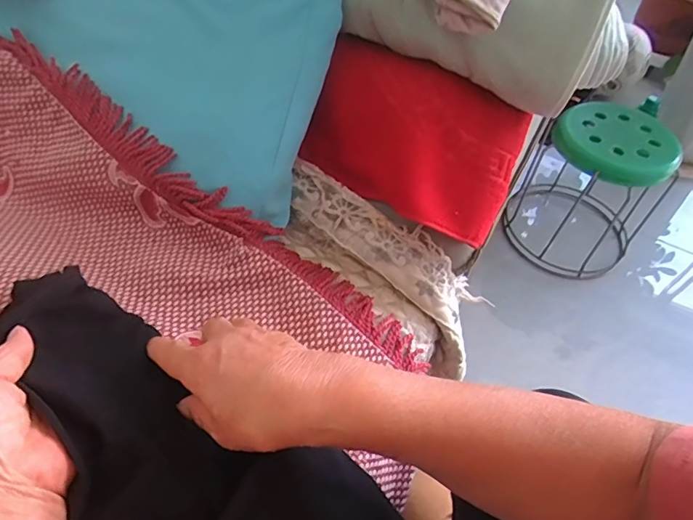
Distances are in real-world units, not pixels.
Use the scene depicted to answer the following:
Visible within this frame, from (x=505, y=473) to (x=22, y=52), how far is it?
0.550 metres

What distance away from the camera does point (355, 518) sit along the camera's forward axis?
33.7 centimetres

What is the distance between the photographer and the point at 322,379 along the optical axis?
27.9cm

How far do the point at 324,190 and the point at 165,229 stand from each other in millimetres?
158

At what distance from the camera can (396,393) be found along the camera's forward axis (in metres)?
0.285

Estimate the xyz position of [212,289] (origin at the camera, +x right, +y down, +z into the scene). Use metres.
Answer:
(-0.121, 0.027, 0.433)

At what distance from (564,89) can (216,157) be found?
0.327 m

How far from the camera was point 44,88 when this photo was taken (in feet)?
1.513

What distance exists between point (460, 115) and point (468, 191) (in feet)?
0.237

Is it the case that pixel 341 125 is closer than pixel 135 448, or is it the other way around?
pixel 135 448

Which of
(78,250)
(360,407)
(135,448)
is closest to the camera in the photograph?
(360,407)

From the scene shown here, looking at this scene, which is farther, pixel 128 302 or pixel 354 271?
pixel 354 271

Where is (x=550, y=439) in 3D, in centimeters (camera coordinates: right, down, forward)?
(11.8, 10.3, 27.7)

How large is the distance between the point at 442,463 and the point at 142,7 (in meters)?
0.468

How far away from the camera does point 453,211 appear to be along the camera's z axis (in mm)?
437

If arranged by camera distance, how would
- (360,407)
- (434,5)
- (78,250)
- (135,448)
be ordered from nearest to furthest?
(360,407) < (135,448) < (434,5) < (78,250)

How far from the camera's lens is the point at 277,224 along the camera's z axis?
47.5cm

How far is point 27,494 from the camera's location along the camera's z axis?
0.851ft

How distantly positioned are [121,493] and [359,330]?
22.2 centimetres

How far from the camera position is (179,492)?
30.1 centimetres

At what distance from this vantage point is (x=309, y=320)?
1.405 feet

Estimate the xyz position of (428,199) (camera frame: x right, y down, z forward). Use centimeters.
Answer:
(7.4, -5.5, 43.6)

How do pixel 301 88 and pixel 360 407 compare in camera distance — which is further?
pixel 301 88
